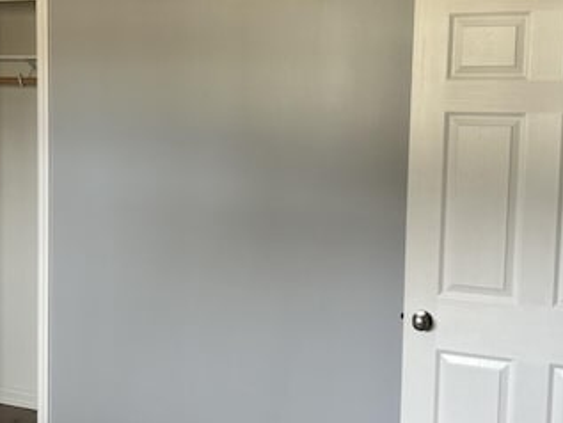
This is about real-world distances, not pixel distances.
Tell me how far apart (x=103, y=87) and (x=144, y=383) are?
48.2 inches

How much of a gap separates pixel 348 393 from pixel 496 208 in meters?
0.89

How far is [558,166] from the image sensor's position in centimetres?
256

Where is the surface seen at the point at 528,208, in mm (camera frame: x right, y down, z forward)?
(777, -12, 2602)

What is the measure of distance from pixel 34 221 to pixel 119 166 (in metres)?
1.20

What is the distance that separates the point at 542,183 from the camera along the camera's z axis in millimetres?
2578

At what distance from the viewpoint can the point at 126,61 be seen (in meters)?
3.09

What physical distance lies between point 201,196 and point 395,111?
0.81 meters

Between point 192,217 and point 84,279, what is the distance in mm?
578

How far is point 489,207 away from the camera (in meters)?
2.64

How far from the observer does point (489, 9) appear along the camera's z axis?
8.32 feet

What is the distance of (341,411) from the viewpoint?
3010mm

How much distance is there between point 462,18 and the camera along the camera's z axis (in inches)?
101

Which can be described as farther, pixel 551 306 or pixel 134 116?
pixel 134 116

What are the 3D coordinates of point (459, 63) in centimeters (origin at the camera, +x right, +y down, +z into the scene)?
(57, -48, 260)

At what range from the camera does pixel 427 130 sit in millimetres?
2642

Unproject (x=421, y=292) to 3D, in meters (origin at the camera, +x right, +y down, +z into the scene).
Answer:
(0.46, 0.27, 2.73)

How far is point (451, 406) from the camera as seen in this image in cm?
275

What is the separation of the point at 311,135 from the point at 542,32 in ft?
2.78
